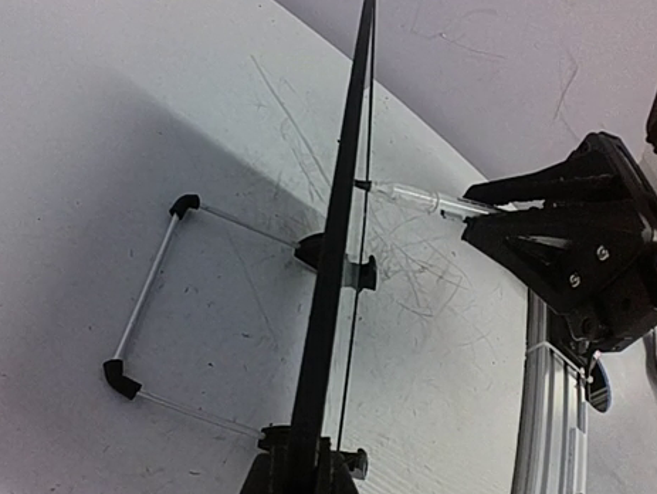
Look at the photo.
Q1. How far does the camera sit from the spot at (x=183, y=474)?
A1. Roughly 24.4 cm.

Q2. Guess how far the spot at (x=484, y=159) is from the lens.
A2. Roughly 70.8 cm.

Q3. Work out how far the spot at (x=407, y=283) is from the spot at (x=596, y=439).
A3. Roughly 32.6 cm.

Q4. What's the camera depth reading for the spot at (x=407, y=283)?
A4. Roughly 45.5 cm.

